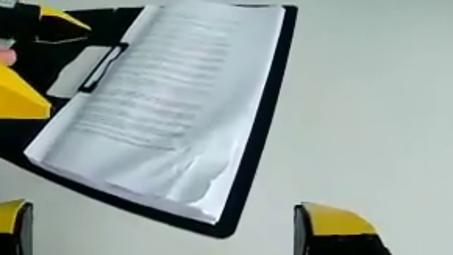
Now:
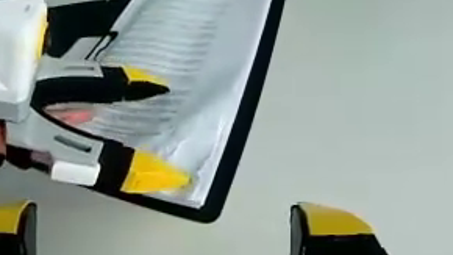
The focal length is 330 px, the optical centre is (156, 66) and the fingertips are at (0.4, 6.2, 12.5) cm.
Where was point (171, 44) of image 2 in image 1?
[183, 59]
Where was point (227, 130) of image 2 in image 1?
[241, 148]
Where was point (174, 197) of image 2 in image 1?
[188, 212]
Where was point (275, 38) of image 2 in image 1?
[287, 58]
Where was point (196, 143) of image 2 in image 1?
[210, 159]
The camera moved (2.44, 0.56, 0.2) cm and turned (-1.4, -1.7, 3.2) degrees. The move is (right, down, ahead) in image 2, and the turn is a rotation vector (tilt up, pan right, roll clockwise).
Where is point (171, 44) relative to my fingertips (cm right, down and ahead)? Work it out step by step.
In image 1: (183, 59)
Lens distortion: small
Without the rotation = (183, 59) rotated by (1.4, 1.7, -3.2) degrees = (192, 49)
Shift in x = 192 - 171 = 21 px
Pixels from centre = 192 - 156 = 36 px
Depth = (focal length * move right - pixels from centre * move ahead) / shift = (330 * 2.44 - 36 * 0.2) / 21 = (805.2 - 7.2) / 21 = 798 / 21 = 38.0 cm
Right of the camera = (x - centre x) * depth / focal length = (171 - 156) * 38.0 / 330 = 1.7 cm
Down from the camera = (y - centre y) * depth / focal length = (44 - 66) * 38.0 / 330 = -2.5 cm
From the fingertips = (right, down, depth) - fingertips = (1.7, -2.5, 38.0) - (0.4, 6.2, 12.5) = (1.3, -8.7, 25.5) cm
Between the fingers? no
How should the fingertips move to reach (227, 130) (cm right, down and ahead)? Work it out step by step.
In image 1: (241, 148)
Lens distortion: too large to triangulate
Estimated depth ≈ 26.0 cm
Right of the camera ≈ 5.7 cm
Down from the camera ≈ 5.2 cm
From the fingertips = (right, down, depth) - fingertips = (5.7, 5.2, 26.0) - (0.4, 6.2, 12.5) = (5.3, -1.0, 13.5) cm
Between the fingers? no
